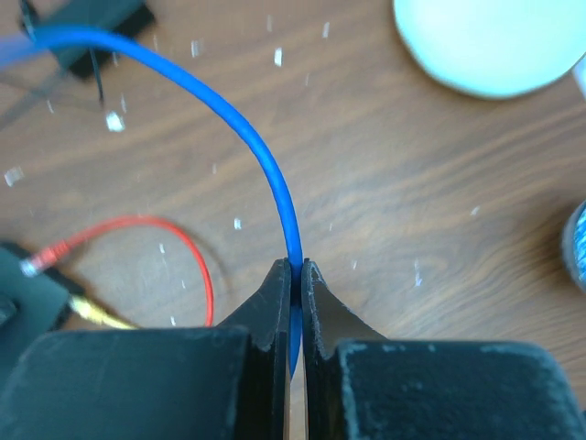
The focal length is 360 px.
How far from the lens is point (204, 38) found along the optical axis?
380 millimetres

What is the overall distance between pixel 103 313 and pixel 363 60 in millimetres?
364

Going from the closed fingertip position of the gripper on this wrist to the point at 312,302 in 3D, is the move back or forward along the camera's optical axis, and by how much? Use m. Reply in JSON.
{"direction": "back", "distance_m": 0.052}

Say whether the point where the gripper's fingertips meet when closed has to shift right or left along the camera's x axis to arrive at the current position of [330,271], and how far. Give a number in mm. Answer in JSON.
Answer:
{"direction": "right", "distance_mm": 30}

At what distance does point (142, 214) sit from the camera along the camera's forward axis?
0.369 meters

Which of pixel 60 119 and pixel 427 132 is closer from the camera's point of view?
pixel 427 132

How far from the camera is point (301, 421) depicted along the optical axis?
0.341 m

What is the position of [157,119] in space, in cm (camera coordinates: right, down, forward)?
(-15.1, -11.1, 37.6)

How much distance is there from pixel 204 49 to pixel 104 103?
0.121 metres

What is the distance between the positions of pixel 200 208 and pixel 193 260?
0.174ft

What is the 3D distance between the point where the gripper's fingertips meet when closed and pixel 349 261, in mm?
210

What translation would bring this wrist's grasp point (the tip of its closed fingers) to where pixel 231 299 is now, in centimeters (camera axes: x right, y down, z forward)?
(-6.7, 5.5, 20.8)

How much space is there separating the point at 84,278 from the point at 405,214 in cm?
33.2

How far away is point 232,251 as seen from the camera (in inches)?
14.20

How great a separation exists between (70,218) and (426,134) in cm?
37.7

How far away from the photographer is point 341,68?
368 millimetres

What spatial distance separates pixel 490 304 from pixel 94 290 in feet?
1.290

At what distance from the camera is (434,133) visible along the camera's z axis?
357mm

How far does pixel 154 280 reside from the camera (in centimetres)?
36.3

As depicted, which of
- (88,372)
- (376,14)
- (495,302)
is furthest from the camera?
(376,14)

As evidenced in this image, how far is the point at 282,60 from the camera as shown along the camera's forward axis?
0.373m

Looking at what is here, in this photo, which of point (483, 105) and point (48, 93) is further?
point (48, 93)

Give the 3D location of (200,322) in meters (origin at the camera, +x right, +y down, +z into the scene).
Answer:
(-0.099, 0.096, 0.357)

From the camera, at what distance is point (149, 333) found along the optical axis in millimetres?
34

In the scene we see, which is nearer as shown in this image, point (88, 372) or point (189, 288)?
point (88, 372)

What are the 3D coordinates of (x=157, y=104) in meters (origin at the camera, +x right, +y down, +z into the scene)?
(-0.151, -0.128, 0.378)

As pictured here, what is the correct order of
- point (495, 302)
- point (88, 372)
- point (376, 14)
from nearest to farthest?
point (88, 372), point (495, 302), point (376, 14)
